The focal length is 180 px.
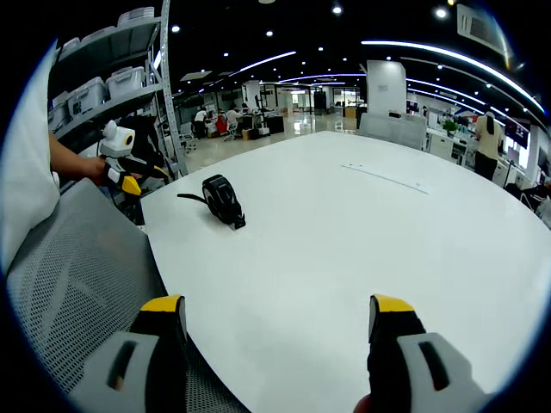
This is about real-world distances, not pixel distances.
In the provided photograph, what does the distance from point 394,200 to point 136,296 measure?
523 millimetres

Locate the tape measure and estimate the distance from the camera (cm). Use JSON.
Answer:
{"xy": [222, 200], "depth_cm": 32.5}

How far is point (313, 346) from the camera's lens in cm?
15.3

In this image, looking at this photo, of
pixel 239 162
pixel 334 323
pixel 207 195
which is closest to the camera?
pixel 334 323

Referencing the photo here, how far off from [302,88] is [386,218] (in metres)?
6.574

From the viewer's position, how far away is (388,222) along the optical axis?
1.000 ft

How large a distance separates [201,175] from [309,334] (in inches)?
23.88

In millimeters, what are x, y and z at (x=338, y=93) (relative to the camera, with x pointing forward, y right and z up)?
(5174, 2118, 4256)

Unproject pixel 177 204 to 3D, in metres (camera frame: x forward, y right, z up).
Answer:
(0.444, -0.277, 0.025)

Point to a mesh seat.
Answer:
[78,275]

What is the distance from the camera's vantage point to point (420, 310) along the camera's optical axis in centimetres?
15.5

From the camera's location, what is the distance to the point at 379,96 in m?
4.395

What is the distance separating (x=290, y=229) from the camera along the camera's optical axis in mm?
319

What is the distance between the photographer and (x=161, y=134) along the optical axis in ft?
4.094

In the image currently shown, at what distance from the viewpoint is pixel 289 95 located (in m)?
5.164

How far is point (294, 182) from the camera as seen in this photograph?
472 millimetres

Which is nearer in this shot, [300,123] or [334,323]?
[334,323]

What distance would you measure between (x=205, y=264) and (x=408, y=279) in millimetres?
307

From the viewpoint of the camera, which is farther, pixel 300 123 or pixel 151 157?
pixel 300 123
